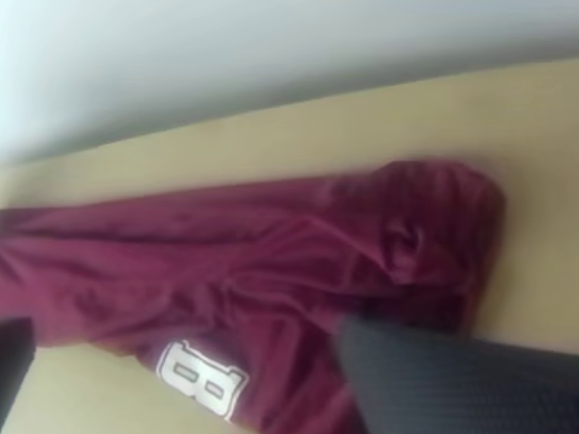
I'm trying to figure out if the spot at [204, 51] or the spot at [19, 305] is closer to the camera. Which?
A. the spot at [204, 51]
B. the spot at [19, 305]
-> B
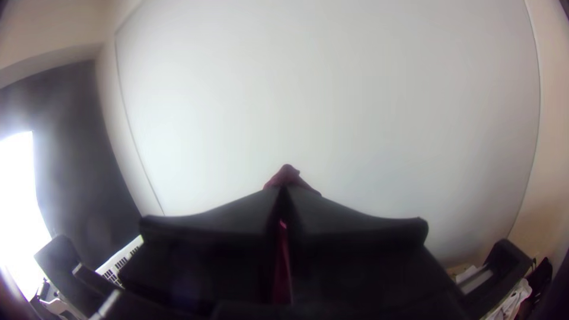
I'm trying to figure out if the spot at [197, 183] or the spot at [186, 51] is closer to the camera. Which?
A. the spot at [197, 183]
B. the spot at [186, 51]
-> B
